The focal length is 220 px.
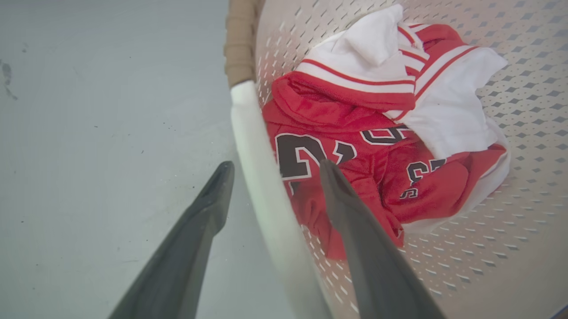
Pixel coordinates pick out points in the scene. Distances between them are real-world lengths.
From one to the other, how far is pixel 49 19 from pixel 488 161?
1.565 ft

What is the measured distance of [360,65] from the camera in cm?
19.1

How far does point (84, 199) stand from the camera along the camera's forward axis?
21.1 cm

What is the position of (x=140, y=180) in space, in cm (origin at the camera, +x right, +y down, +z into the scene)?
(-14.6, 2.8, 21.8)

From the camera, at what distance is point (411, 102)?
0.619 ft

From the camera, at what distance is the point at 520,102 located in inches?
8.44

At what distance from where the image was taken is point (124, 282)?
0.713ft

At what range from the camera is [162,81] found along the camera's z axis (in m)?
0.218

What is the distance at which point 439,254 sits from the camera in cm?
18.6

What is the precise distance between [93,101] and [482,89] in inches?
16.48

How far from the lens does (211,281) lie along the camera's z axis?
214mm

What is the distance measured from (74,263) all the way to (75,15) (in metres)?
0.255

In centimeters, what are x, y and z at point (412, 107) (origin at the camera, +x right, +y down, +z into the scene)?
(11.5, -4.0, 19.2)

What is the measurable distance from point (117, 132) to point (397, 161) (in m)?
0.281

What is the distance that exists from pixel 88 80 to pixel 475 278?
384mm

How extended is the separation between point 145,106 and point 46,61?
0.108 m

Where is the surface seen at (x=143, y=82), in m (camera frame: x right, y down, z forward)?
(-0.142, -0.071, 0.215)

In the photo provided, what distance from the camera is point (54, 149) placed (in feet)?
0.674
